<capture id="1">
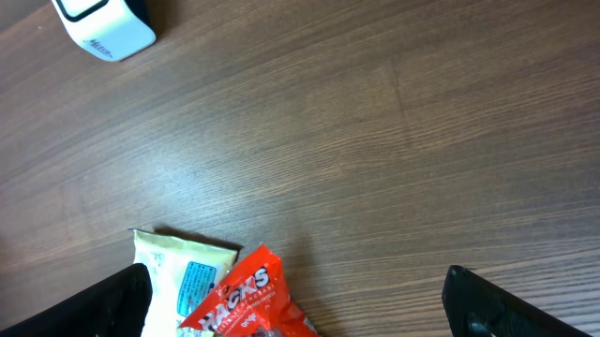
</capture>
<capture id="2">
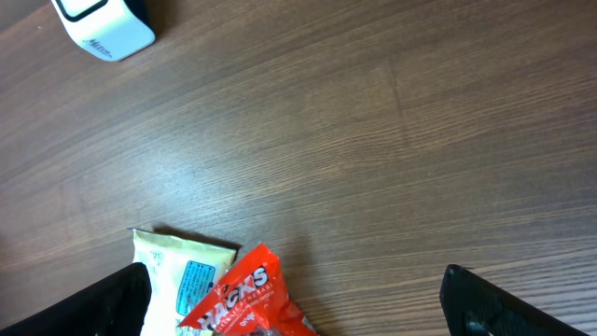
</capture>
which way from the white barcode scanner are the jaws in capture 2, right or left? Right.
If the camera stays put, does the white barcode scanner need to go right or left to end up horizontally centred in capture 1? Right.
